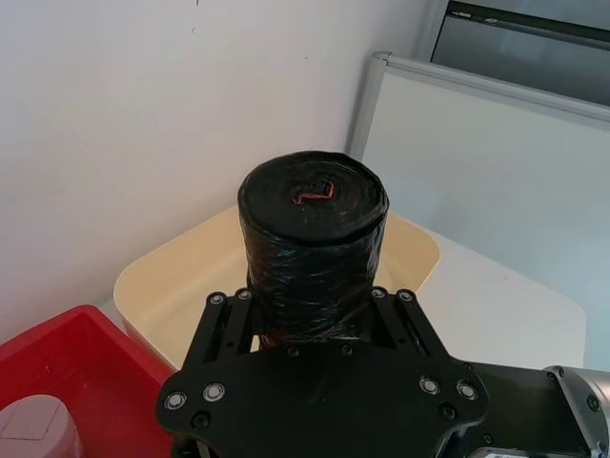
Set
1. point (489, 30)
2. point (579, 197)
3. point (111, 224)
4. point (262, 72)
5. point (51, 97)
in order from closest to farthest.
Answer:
point (51, 97), point (111, 224), point (262, 72), point (579, 197), point (489, 30)

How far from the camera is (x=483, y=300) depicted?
62.6 cm

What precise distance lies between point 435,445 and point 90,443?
0.358m

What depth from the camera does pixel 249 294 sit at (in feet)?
0.522

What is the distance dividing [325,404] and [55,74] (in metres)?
0.364

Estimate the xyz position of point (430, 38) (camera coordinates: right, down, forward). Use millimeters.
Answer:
(341, -518, 1005)

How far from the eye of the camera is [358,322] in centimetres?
15.6

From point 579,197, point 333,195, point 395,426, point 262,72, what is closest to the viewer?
point 395,426

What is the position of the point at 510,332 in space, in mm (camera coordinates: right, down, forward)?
(315, 155, 568)

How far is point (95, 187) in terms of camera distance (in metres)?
0.399

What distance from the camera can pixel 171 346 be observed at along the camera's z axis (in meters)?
0.441

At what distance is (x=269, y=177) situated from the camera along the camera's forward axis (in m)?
0.143

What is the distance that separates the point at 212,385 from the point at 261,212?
5.8cm

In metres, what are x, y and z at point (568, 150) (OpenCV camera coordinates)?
(0.506, -0.154, 0.710)

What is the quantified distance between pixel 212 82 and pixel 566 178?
690 mm

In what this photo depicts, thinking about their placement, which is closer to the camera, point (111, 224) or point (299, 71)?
point (111, 224)

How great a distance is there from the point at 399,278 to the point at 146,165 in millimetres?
405

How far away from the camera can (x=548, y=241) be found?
0.797 m

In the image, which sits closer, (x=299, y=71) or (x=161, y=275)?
(x=161, y=275)

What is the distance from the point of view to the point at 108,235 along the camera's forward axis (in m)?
0.438

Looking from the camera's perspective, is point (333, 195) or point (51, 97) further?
point (51, 97)

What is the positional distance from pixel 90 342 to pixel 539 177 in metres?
0.821

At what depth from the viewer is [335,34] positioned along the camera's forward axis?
2.172ft
